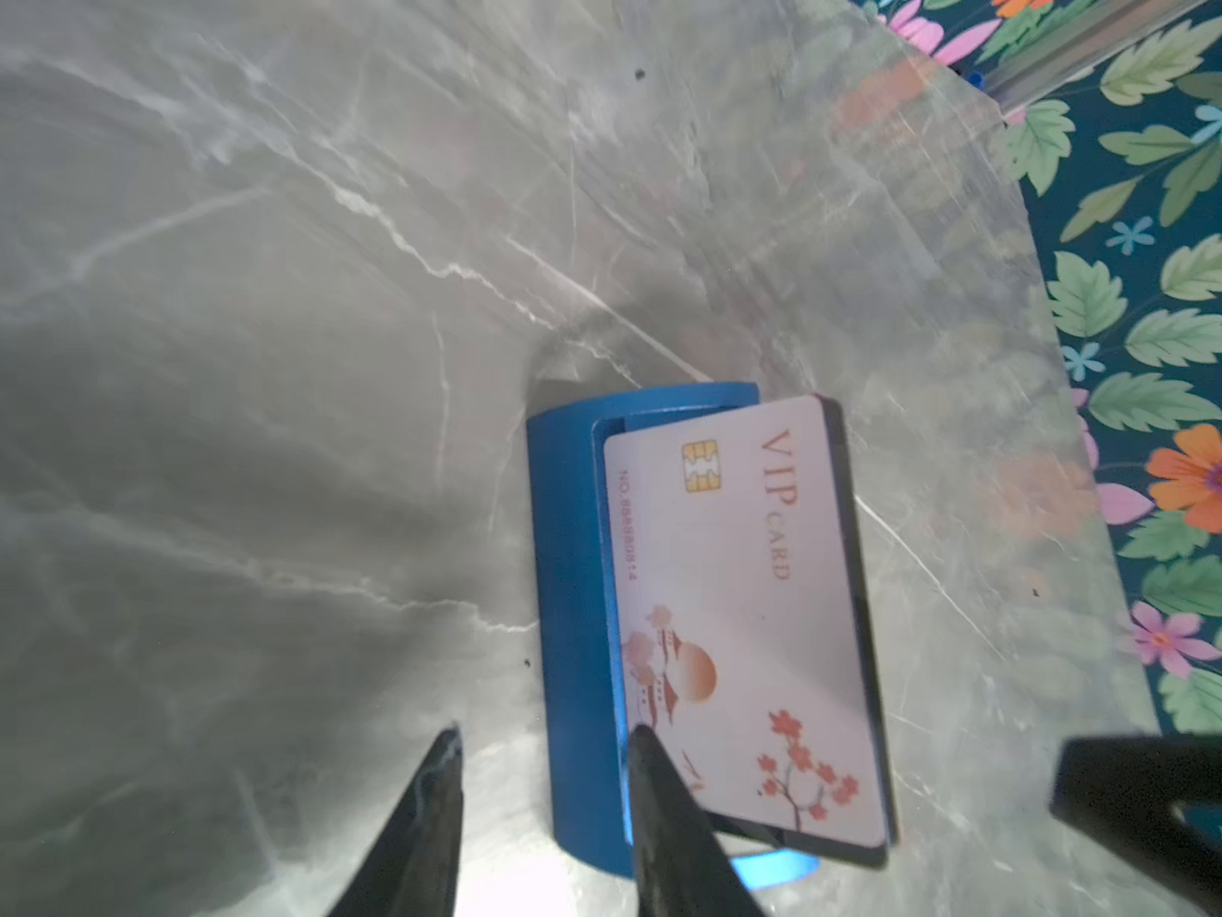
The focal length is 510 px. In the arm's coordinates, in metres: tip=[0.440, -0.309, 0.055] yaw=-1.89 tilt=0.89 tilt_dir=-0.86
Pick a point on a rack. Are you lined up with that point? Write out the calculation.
Rack: at (571, 619)
Where the gripper would land if lowered straight down: (480, 717)
Gap right in the image ≈ 0.018 m
Gap up in the image ≈ 0.021 m
Image right, in the arm's axes = (cos(yaw), sin(yaw)) = (cos(-1.89), sin(-1.89)) = (-0.314, -0.949)
Image up, in the arm's axes = (-sin(yaw), cos(yaw)) = (0.949, -0.314)
Move = gap right × image right + gap up × image up = 0.018 × (-0.314, -0.949) + 0.021 × (0.949, -0.314) = (0.014, -0.024) m
Target = tip + move = (0.440, -0.309) + (0.014, -0.024) = (0.454, -0.333) m
Distance to move = √(0.014² + (-0.024)²) = 0.028 m
Lined up (within 0.02 m)? 0.028 ≥ 0.02, so no
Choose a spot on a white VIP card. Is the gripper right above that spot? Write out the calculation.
White VIP card: at (741, 619)
Where the gripper would land if lowered straight down: (480, 717)
Gap right in the image ≈ 0.041 m
Gap up in the image ≈ 0.021 m
Image right, in the arm's axes = (cos(yaw), sin(yaw)) = (cos(-1.89), sin(-1.89)) = (-0.314, -0.949)
Image up, in the arm's axes = (-sin(yaw), cos(yaw)) = (0.949, -0.314)
Move = gap right × image right + gap up × image up = 0.041 × (-0.314, -0.949) + 0.021 × (0.949, -0.314) = (0.007, -0.046) m
Target = tip + move = (0.440, -0.309) + (0.007, -0.046) = (0.447, -0.355) m
Distance to move = √(0.007² + (-0.046)²) = 0.047 m
Lined up (within 0.02 m)? 0.047 ≥ 0.02, so no
